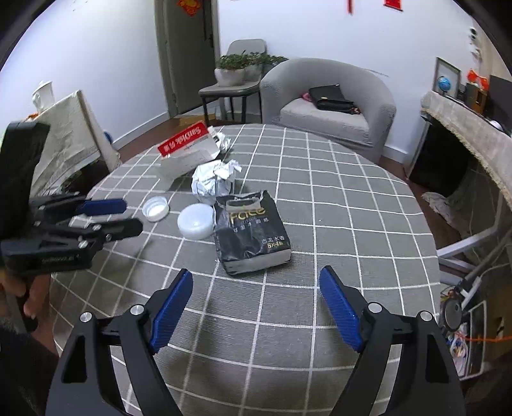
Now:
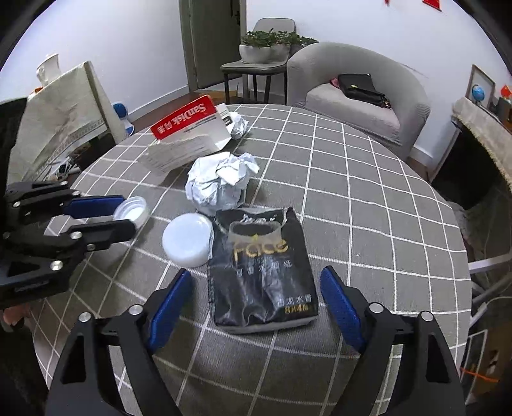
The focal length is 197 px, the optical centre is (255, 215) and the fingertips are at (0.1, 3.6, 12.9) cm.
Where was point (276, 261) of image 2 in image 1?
[258, 219]
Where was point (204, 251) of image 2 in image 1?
[209, 226]
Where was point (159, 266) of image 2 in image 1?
[175, 242]
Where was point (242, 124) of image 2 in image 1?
[226, 142]
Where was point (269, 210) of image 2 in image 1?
[251, 193]
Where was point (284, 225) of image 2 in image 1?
[261, 199]
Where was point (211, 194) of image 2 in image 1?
[211, 187]
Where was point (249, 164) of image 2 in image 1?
[235, 166]
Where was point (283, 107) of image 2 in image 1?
[258, 125]
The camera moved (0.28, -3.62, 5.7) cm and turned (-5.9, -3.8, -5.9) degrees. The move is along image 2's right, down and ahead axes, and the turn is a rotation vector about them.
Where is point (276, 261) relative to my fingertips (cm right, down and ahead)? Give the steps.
Same point in image 1: (258, 219)
Lens distortion: small
With the camera's turn undone = (258, 219) rotated by (5.9, 3.8, 5.9) degrees = (272, 200)
Parallax in y = 200 - 261 = -61 px
Pixels from centre = 200 - 215 = -15 px
Depth = (focal length · move down - pixels from centre · move ahead) / parallax = (197 · (-3.62) - (-15) · 5.7) / (-61) = (-713.14 - (-85.5)) / (-61) = -627.64 / (-61) = 10.3 cm
Right of the camera = (x - centre x) · depth / focal length = (276 - 255) · 10.3 / 197 = 1.1 cm
Down from the camera = (y - centre y) · depth / focal length = (261 - 215) · 10.3 / 197 = 2.4 cm
From the fingertips = (right, down, depth) - fingertips = (1.1, 2.4, 10.3) - (0.1, 3.6, 12.9) = (1.0, -1.2, -2.6) cm
Between the fingers? no
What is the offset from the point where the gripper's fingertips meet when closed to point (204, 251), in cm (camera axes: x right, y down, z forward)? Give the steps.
Same point in image 1: (209, 226)
Lens distortion: small
With the camera's turn undone = (209, 226) rotated by (5.9, 3.8, 5.9) degrees = (223, 202)
Parallax in y = 202 - 251 = -49 px
Pixels from centre = 202 - 215 = -13 px
Depth = (focal length · move down - pixels from centre · move ahead) / parallax = (197 · (-3.62) - (-13) · 5.7) / (-49) = (-713.14 - (-74.1)) / (-49) = -639.04 / (-49) = 13.0 cm
Right of the camera = (x - centre x) · depth / focal length = (204 - 255) · 13.0 / 197 = -3.4 cm
Down from the camera = (y - centre y) · depth / focal length = (251 - 215) · 13.0 / 197 = 2.4 cm
From the fingertips = (right, down, depth) - fingertips = (-3.4, 2.4, 13.0) - (0.1, 3.6, 12.9) = (-3.5, -1.2, 0.1) cm
Between the fingers? maybe
